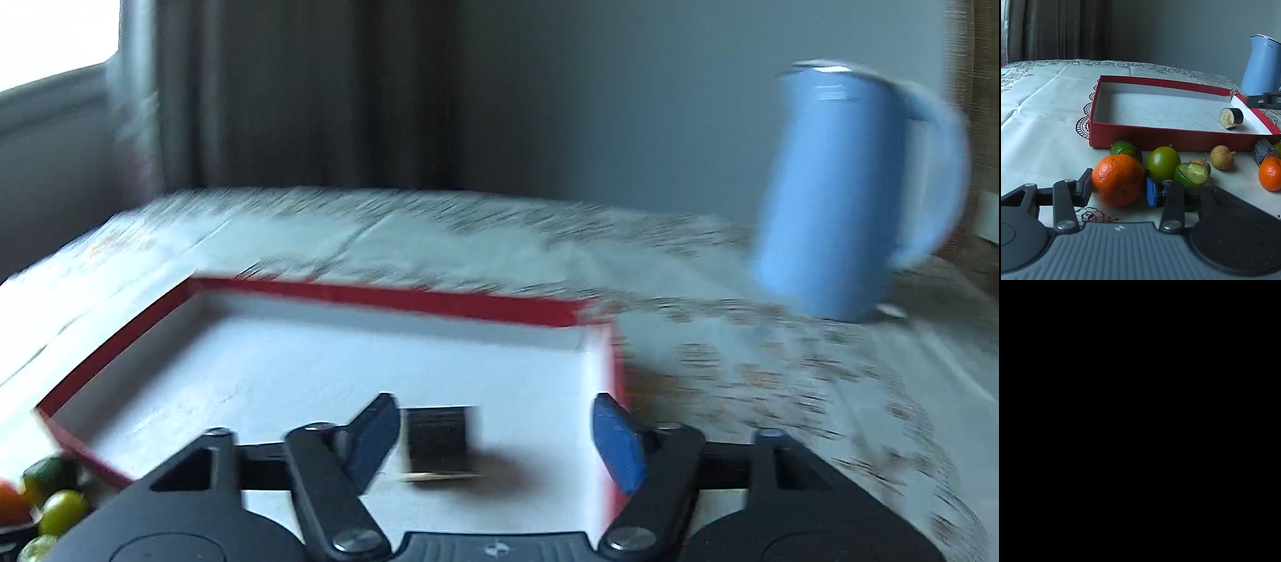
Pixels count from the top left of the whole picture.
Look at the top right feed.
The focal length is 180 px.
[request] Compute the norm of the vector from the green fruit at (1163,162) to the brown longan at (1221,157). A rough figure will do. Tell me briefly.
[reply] Around 8 cm, point to point.
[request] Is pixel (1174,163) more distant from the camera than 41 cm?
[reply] no
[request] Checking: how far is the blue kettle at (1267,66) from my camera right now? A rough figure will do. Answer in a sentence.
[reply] I'd estimate 47 cm.
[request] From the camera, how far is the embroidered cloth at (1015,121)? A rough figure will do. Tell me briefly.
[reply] Roughly 22 cm from the viewpoint.
